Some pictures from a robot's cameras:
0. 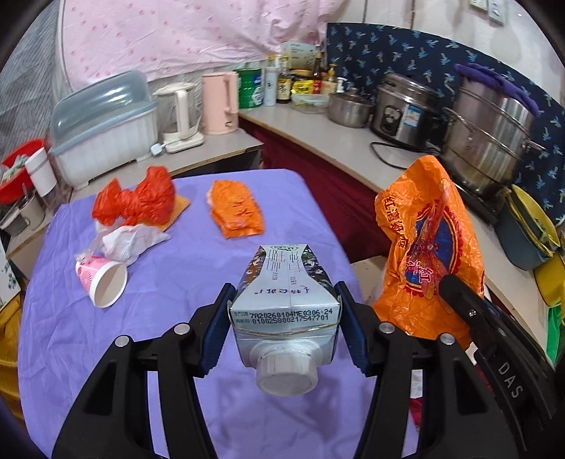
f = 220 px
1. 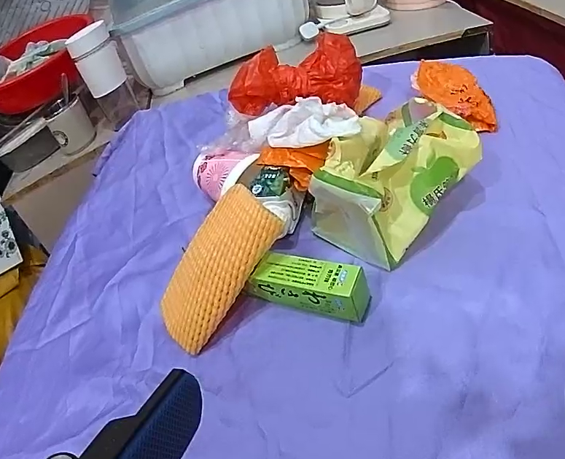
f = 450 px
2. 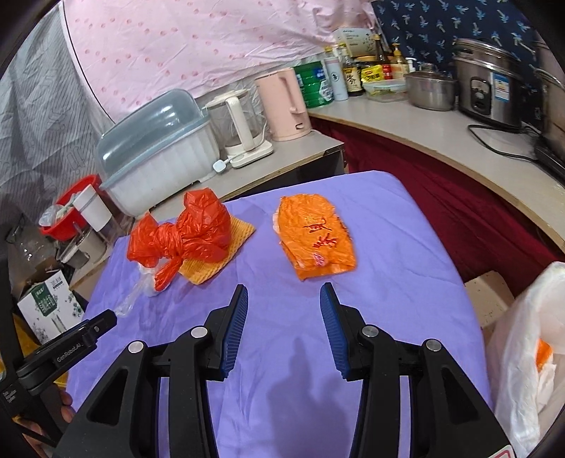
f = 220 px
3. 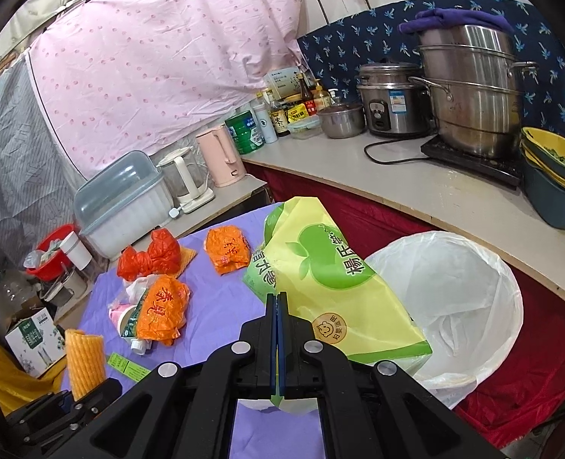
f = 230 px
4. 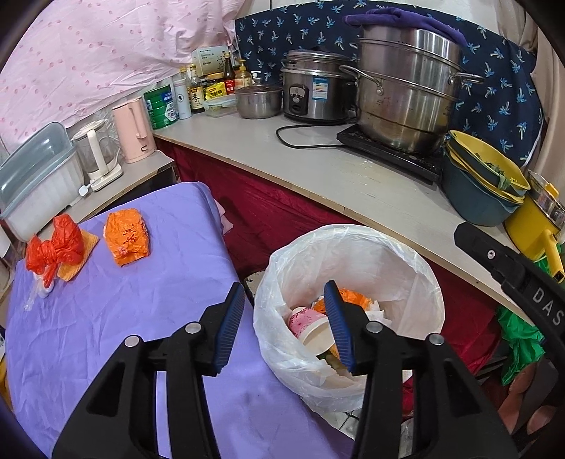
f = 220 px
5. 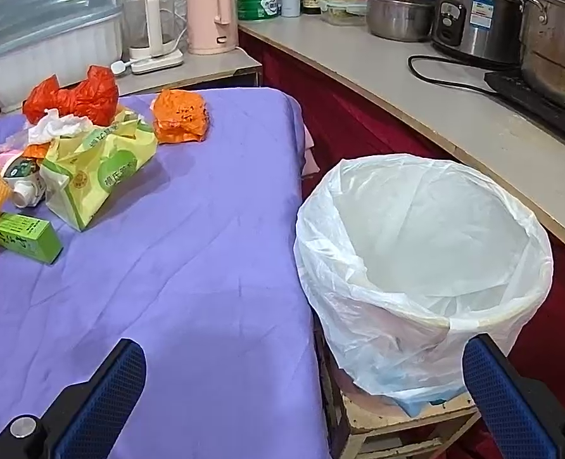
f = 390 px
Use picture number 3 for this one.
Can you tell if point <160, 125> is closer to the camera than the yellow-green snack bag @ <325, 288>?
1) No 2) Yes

1

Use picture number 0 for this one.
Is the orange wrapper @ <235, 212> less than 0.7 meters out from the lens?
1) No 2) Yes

2

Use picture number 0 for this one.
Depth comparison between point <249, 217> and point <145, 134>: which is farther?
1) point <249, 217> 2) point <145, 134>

2

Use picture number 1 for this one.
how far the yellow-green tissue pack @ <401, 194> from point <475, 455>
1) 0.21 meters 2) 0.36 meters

1

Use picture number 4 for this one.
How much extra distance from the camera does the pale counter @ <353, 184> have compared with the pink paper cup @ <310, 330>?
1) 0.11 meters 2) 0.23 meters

1

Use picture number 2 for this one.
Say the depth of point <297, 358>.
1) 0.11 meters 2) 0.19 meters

2

